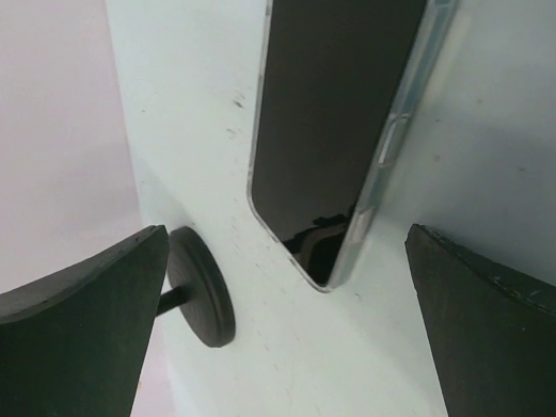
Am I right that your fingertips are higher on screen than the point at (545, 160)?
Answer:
no
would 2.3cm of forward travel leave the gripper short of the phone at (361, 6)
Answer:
yes
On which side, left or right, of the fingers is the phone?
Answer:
right
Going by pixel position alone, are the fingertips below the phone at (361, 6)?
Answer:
yes
